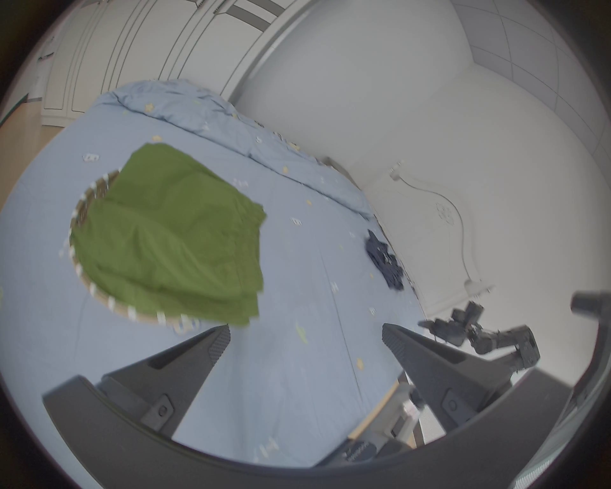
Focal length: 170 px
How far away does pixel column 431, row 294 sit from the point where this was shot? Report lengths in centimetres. 108.9 centimetres.
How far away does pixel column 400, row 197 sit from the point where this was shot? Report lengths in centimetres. 142.0 centimetres.
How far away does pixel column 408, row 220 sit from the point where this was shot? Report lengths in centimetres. 133.0 centimetres.
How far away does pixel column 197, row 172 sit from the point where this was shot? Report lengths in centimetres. 24.1 centimetres.
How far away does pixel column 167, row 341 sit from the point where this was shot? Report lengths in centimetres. 16.9 centimetres.
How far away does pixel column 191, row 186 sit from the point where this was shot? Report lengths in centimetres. 22.5 centimetres.
